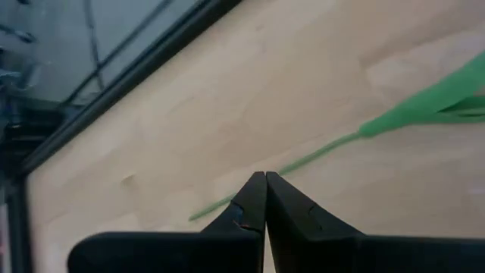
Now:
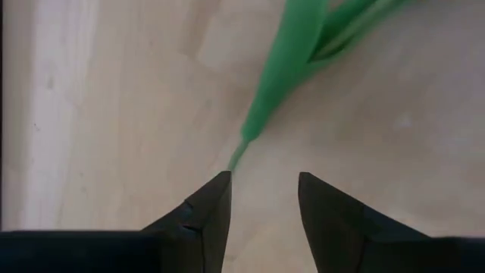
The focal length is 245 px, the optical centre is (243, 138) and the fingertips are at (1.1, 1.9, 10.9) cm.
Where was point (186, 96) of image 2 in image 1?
[339, 87]
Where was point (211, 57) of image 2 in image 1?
[376, 77]
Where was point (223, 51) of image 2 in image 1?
[387, 76]
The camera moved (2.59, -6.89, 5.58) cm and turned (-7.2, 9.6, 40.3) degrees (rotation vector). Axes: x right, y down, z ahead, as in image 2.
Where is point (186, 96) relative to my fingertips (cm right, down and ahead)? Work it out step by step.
In image 1: (339, 87)
Lens distortion: small
Without the rotation = (339, 87) rotated by (7.2, -9.6, -40.3) degrees = (235, 21)
Parallax in y = 21 − 96 = -75 px
Pixels from centre = 21 − 138 = -117 px
Depth = (focal length × move down − pixels from centre × move ahead) / parallax = (245 × (-6.89) − (-117) × 5.58) / (-75) = (-1688.05 − (-652.86)) / (-75) = -1035.19 / (-75) = 13.8 cm
Right of the camera = (x − centre x) × depth / focal length = (186 − 243) × 13.8 / 245 = -3.2 cm
Down from the camera = (y − centre y) × depth / focal length = (96 − 138) × 13.8 / 245 = -2.4 cm
Offset = (right, down, depth) − fingertips = (-3.2, -2.4, 13.8) − (1.1, 1.9, 10.9) = (-4.3, -4.3, 2.9) cm
Between the fingers? no
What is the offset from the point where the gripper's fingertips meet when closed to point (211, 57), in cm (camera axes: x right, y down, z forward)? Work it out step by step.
In image 1: (376, 77)
Lens distortion: small
Without the rotation = (376, 77) rotated by (7.2, -9.6, -40.3) degrees = (256, -10)
Parallax in y = -10 − 57 = -67 px
Pixels from centre = -10 − 138 = -148 px
Depth = (focal length × move down − pixels from centre × move ahead) / parallax = (245 × (-6.89) − (-148) × 5.58) / (-67) = (-1688.05 − (-825.84)) / (-67) = -862.21 / (-67) = 12.9 cm
Right of the camera = (x − centre x) × depth / focal length = (211 − 243) × 12.9 / 245 = -1.7 cm
Down from the camera = (y − centre y) × depth / focal length = (57 − 138) × 12.9 / 245 = -4.3 cm
Offset = (right, down, depth) − fingertips = (-1.7, -4.3, 12.9) − (1.1, 1.9, 10.9) = (-2.8, -6.2, 2.0) cm
Between the fingers? no
